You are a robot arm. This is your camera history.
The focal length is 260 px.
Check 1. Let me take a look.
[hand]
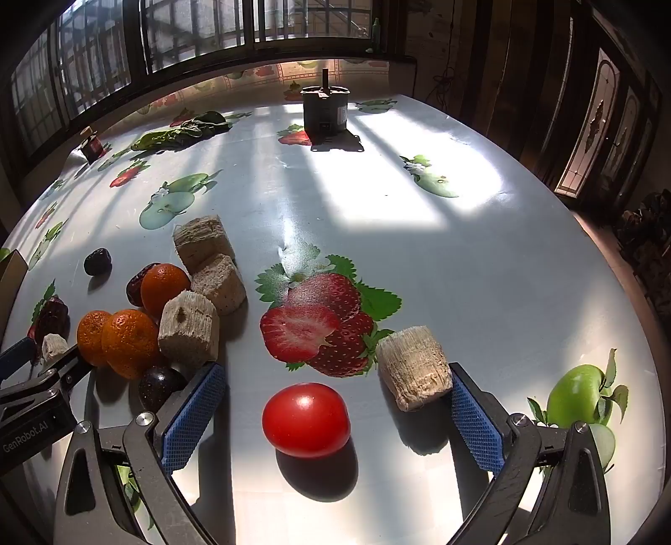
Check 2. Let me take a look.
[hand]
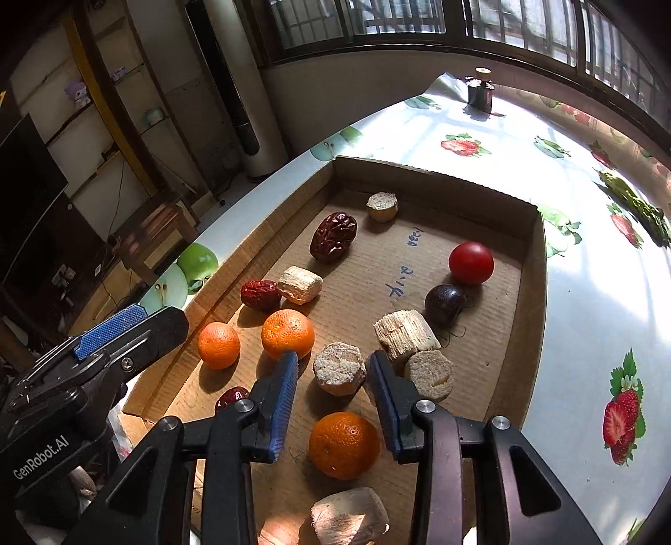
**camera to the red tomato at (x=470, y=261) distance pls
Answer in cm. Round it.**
I'd estimate 15 cm.

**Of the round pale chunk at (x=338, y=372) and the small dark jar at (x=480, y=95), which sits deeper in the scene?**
I'd go with the small dark jar.

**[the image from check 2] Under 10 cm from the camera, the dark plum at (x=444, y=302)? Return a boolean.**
false

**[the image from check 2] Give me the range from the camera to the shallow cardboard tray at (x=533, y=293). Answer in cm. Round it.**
About 13 cm.

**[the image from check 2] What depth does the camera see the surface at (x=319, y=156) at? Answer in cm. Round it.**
Estimated at 28 cm.

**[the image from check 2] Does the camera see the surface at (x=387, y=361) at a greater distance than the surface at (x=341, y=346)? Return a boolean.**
false

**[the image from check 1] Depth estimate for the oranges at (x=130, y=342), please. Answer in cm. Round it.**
Approximately 9 cm.

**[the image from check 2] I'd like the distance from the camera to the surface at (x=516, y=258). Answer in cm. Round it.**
Maybe 17 cm.

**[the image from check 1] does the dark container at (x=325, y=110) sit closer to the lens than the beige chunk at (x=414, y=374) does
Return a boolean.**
false

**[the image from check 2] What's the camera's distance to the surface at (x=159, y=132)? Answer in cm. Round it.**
Roughly 117 cm.

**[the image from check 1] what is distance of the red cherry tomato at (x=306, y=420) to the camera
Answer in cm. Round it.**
Depth: 7 cm.

